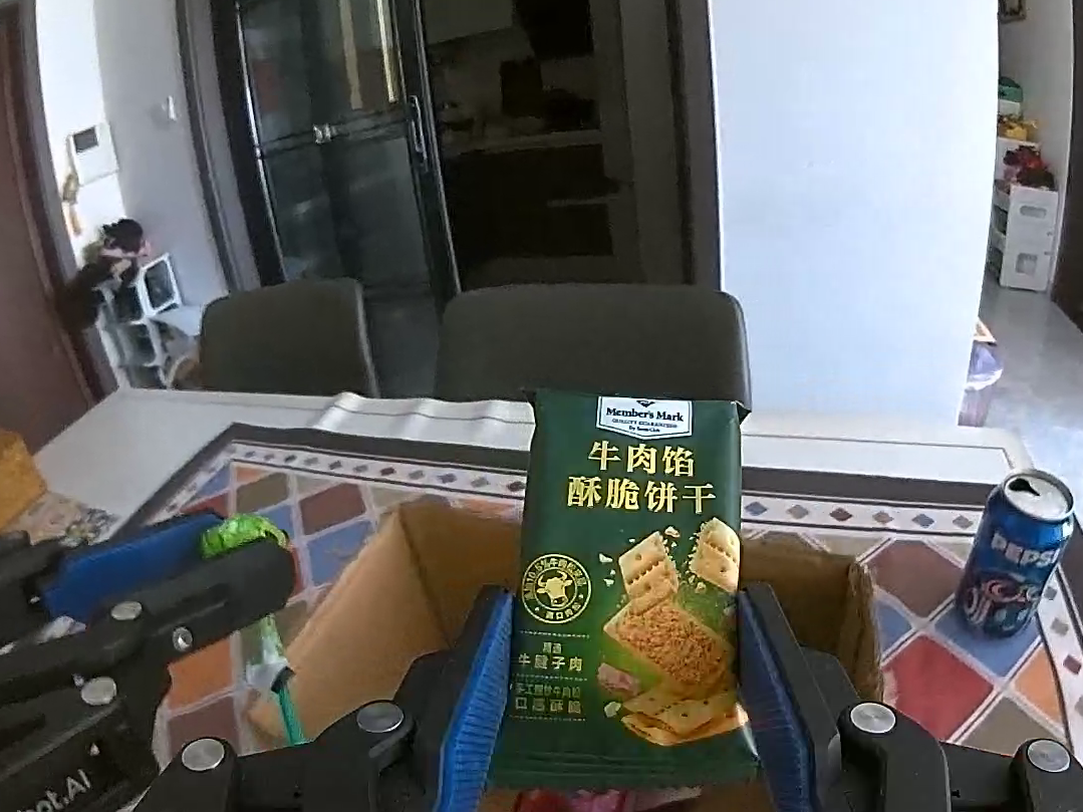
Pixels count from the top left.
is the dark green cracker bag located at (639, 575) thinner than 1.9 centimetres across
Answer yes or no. no
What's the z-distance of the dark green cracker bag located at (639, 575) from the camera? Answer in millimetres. 113 millimetres
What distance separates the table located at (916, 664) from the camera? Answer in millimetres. 350 millimetres
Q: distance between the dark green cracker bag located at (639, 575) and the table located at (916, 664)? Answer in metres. 0.326 metres
